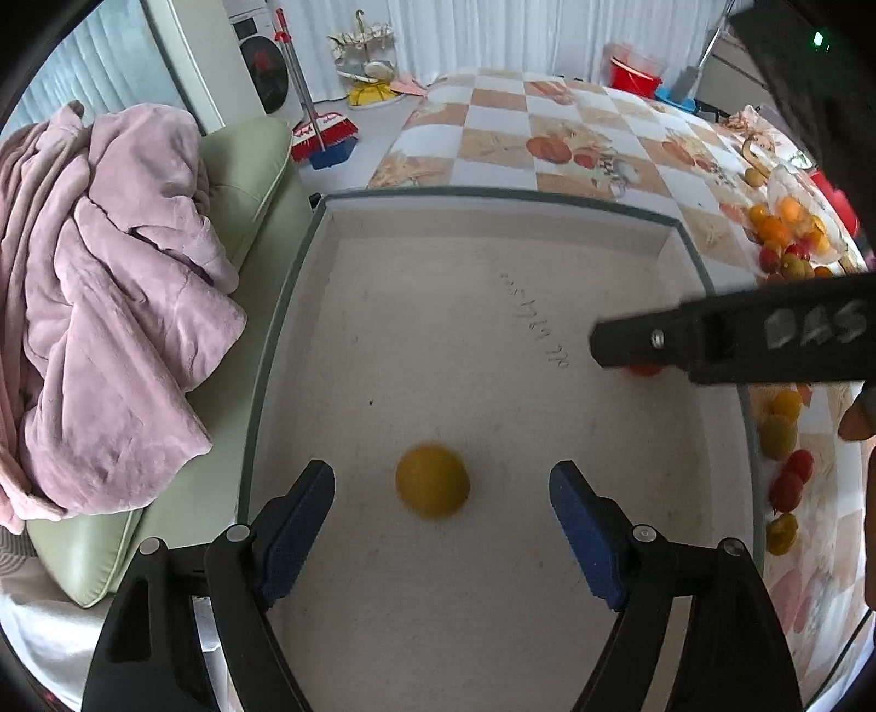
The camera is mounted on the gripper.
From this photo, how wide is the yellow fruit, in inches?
Around 1.1 inches.
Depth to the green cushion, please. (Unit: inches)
Around 17.8 inches.
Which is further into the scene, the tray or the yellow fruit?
The tray.
